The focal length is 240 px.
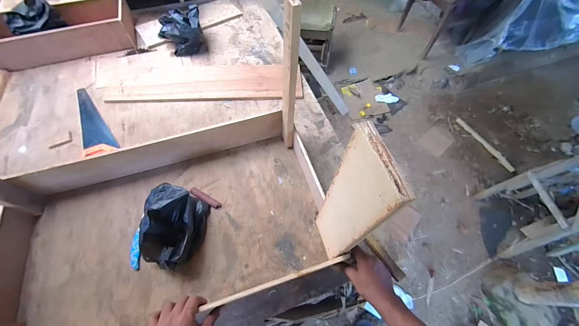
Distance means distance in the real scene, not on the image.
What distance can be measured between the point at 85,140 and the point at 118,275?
478 mm

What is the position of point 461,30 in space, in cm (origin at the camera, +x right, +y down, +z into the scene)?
(144.4, -111.7, 205.7)

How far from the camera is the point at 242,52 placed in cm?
105.9

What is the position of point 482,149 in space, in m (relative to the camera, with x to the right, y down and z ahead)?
(1.337, -0.090, 1.691)

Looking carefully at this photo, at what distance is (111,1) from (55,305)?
120.3cm

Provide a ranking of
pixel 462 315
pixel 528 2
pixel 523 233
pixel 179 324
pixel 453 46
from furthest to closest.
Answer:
1. pixel 453 46
2. pixel 528 2
3. pixel 523 233
4. pixel 462 315
5. pixel 179 324

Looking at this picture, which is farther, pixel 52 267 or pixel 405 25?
pixel 405 25

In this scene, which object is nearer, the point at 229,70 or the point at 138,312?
the point at 138,312

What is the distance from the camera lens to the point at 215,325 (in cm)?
57.9

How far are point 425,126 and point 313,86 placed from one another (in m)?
0.891

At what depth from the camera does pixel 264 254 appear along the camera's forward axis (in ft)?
2.175

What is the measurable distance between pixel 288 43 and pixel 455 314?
153.7cm

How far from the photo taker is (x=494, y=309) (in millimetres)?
1224

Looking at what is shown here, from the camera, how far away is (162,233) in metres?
0.626

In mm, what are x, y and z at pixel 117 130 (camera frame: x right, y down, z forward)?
(-586, -109, 833)

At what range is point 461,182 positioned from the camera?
1.579 meters

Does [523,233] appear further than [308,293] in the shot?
Yes

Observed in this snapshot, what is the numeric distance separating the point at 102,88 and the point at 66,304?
2.388ft

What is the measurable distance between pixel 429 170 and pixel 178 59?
1.613 m

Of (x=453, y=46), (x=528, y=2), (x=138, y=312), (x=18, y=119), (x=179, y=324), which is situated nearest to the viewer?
(x=179, y=324)

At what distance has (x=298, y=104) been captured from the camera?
0.922 meters

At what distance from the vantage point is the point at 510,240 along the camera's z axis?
136.7 cm

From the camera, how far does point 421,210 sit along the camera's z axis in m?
1.511
